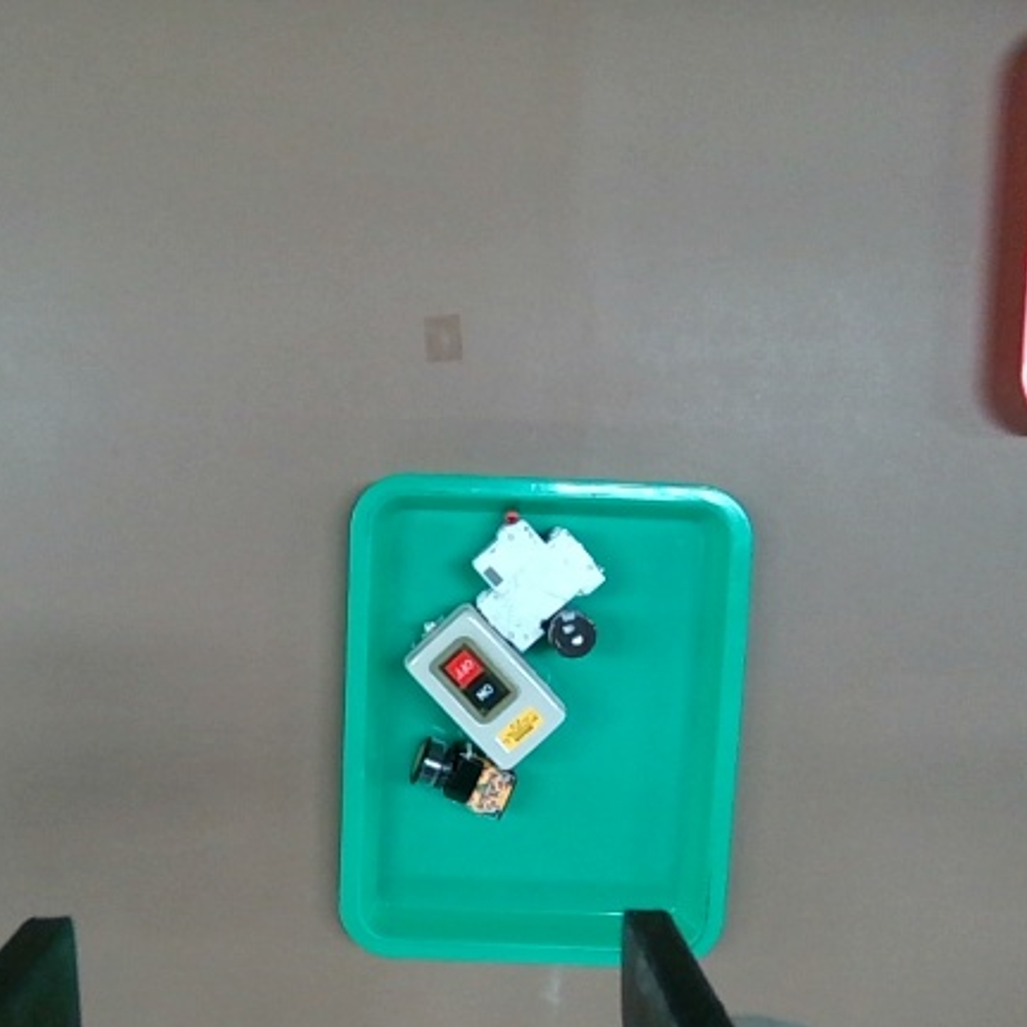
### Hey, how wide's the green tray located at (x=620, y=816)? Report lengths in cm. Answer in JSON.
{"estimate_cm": 25.9}

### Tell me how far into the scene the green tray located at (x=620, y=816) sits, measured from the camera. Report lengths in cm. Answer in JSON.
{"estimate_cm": 64.6}

